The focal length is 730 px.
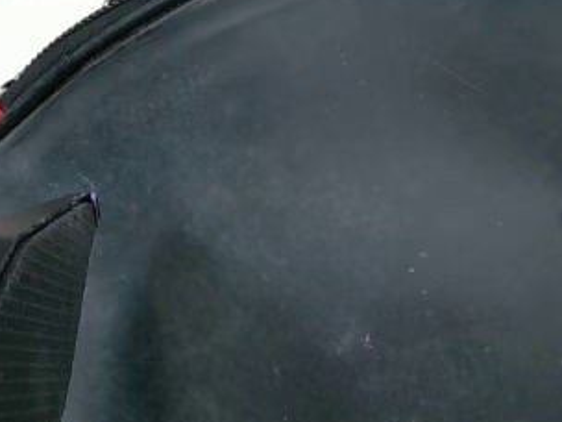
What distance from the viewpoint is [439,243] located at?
0.110 metres

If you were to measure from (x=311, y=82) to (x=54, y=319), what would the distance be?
6.2 centimetres

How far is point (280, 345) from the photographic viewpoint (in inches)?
4.17

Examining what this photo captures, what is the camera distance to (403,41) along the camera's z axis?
12.8cm

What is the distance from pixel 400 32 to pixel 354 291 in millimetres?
49

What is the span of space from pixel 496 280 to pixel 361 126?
0.033 meters

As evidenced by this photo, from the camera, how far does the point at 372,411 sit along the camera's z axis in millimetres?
100

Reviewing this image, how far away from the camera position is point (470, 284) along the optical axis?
0.349ft

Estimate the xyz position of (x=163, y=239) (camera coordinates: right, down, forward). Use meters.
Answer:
(-0.019, 0.004, 0.116)

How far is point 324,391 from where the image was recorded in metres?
0.102

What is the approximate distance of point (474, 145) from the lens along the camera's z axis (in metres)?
0.116

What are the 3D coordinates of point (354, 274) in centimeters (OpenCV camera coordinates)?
(1.1, 0.9, 10.9)

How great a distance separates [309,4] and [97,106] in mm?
43

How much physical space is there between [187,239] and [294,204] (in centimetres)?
1.8

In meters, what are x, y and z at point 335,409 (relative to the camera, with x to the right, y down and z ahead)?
(0.007, 0.027, 0.101)

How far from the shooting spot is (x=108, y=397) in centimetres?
10.6

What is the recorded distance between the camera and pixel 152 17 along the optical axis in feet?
0.450

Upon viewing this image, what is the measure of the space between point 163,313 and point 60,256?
0.077ft
